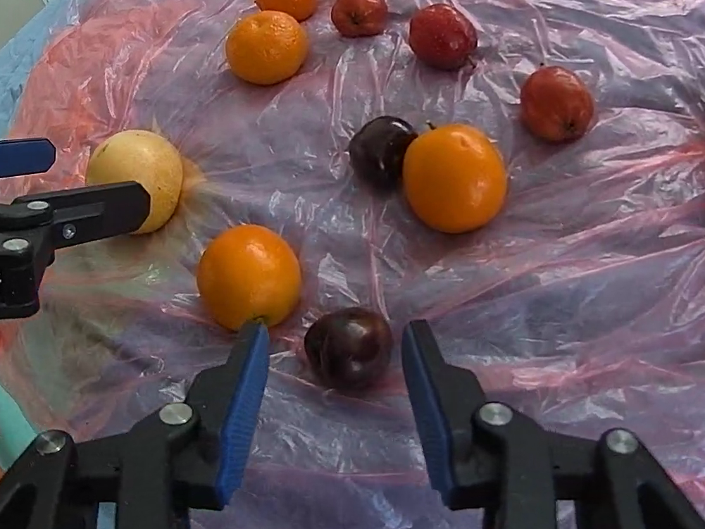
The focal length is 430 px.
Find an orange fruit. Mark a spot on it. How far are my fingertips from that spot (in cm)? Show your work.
Where the fingertips would meet: at (337, 338), depth ~ 12.9 cm
Orange fruit: at (247, 275), depth ~ 14.4 cm
Forward = object depth - fingertip depth = 14.4 - 12.9 = 1.5 cm
Right of the fingertips ~ -3.0 cm
Down from the fingertips ~ -1.7 cm
Straight-line distance = sqrt(forward**2 + right**2 + down**2) = sqrt(1.5**2 + (-3.0)**2 + (-1.7)**2) = 3.8 cm
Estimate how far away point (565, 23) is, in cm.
19.7
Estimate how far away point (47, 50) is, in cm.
34.2
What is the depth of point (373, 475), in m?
0.112
